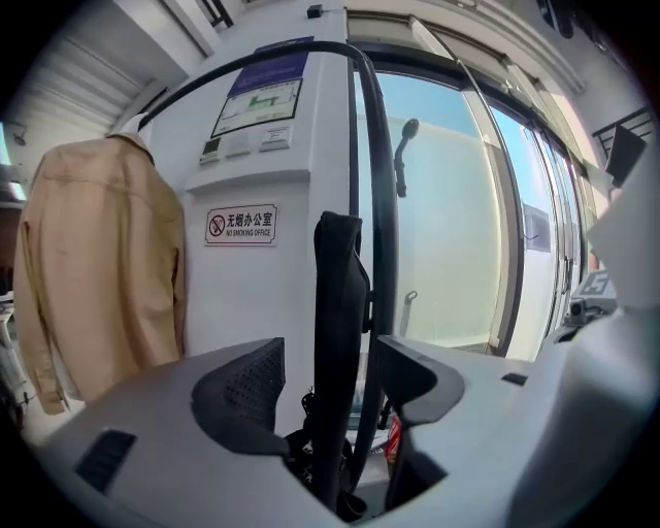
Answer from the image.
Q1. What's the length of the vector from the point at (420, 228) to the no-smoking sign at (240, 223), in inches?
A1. 29.5 in

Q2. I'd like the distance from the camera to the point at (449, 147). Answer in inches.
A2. 25.5 in

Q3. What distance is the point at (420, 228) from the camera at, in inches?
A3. 26.9 in

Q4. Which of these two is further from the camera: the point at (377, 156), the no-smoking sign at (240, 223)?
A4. the no-smoking sign at (240, 223)

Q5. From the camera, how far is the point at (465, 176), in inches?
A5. 25.5 in

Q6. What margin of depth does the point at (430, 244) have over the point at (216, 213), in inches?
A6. 10.7 in

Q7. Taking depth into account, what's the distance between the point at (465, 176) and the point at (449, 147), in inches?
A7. 7.7 in

